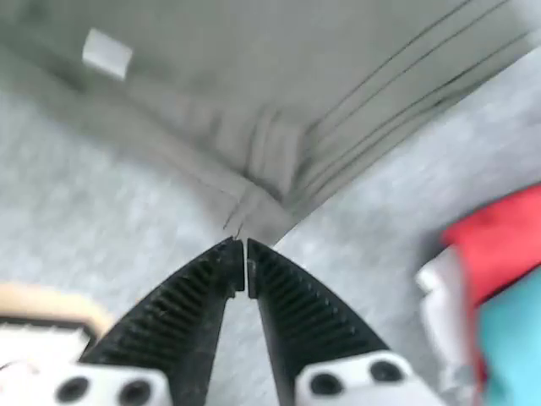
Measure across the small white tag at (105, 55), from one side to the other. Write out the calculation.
True span ≈ 1.5 cm
Opposite edges: (98, 71), (114, 39)
Apparent span = √((114 − 98)² + (71 − 39)²) = 36 px
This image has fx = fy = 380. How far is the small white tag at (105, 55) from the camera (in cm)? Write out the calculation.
Distance = focal length × true span / apparent span = 380 × 1.5 / 36 = 15.8 cm
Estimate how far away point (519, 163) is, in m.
0.178
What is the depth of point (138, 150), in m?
0.179
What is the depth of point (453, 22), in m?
0.153
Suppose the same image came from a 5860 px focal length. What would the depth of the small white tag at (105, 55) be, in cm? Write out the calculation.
Distance = focal length × true span / apparent span = 5860 × 1.5 / 36 = 244.2 cm
